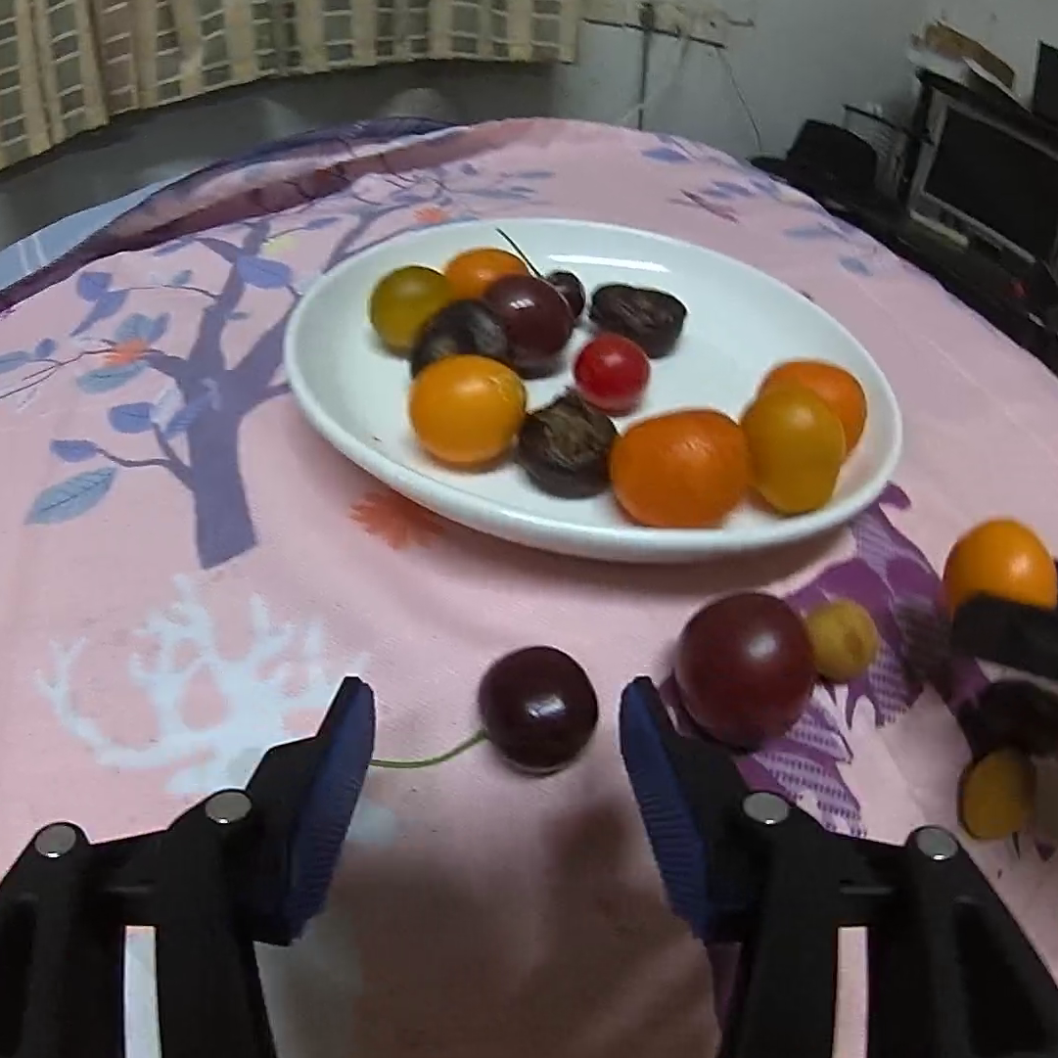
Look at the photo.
1. Estimate the dark cherry's real width, not how big it looks in the image. (Unit: centimetres) Digits only.
2.7
2. which of the small yellow fruit and the white plate does the camera see from farther away
white plate
3. Estimate how far the dark red tomato at (744, 664) lies from the white plate at (777, 292) in the physical scene. (Unit: centimetres) Digits only.
23.8
